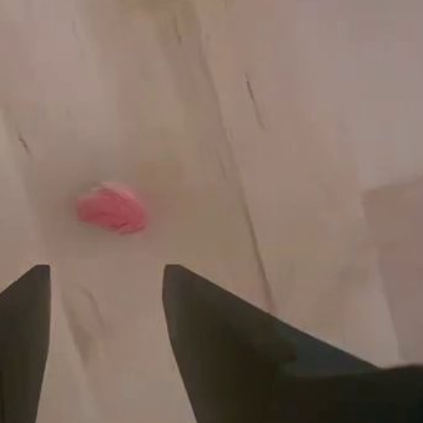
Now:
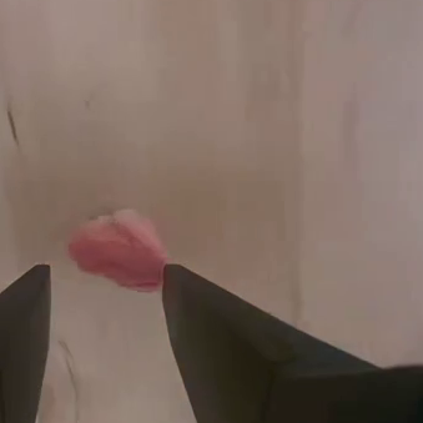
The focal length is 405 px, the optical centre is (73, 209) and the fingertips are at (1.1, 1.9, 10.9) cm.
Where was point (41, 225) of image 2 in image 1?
[52, 201]
